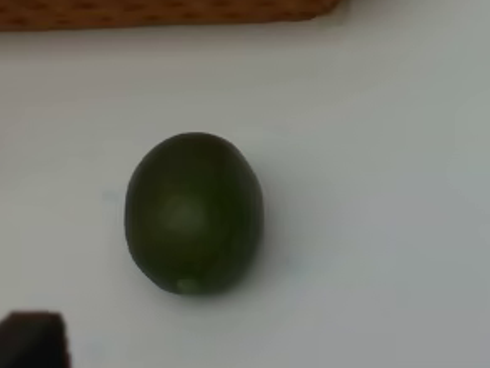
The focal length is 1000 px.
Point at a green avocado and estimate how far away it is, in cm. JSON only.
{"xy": [193, 211], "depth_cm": 40.8}
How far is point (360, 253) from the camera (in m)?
0.44
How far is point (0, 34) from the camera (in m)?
0.57
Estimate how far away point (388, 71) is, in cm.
52.0
